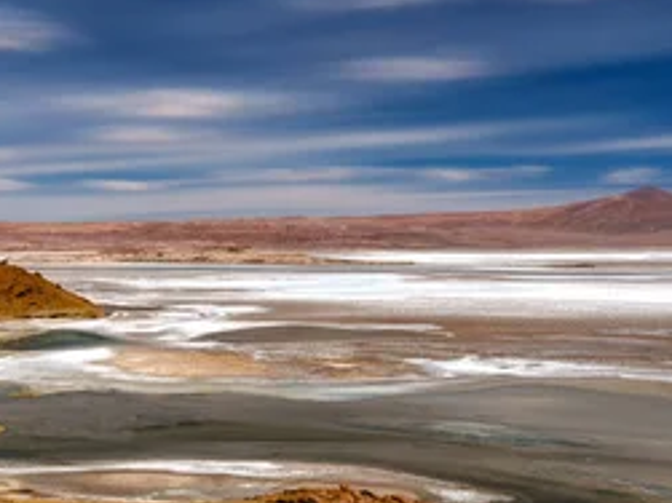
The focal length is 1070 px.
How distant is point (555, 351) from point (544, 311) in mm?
15668

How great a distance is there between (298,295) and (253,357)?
1143 inches

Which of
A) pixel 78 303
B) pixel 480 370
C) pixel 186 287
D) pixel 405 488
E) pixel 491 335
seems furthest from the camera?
pixel 186 287

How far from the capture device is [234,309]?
48.4 m

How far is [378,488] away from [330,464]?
5.81 ft

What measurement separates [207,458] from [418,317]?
27.7 m

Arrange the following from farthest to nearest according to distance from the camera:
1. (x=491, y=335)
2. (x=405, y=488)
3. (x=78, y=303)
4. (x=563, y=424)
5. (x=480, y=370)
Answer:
(x=78, y=303) → (x=491, y=335) → (x=480, y=370) → (x=563, y=424) → (x=405, y=488)

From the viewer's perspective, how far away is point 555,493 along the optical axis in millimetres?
15447

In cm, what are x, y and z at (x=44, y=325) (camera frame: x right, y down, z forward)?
(-1127, 285, 4096)

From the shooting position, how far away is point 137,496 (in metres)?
15.1

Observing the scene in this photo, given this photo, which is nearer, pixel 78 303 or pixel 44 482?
pixel 44 482

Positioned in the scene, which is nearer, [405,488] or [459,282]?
[405,488]

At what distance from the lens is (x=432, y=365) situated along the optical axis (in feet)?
94.8

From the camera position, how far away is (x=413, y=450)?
18.3 m

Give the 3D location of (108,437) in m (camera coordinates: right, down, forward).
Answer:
(-4.13, 3.37, 19.31)

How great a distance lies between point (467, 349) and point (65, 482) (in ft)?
61.5

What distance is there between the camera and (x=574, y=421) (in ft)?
68.2

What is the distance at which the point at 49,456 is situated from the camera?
17.8 metres

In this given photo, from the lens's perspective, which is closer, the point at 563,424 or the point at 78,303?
the point at 563,424

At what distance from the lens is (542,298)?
185 feet

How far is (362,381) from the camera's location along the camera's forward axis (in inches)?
1025

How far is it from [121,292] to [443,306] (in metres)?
20.1

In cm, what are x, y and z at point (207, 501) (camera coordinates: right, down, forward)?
(-177, 345, 1473)
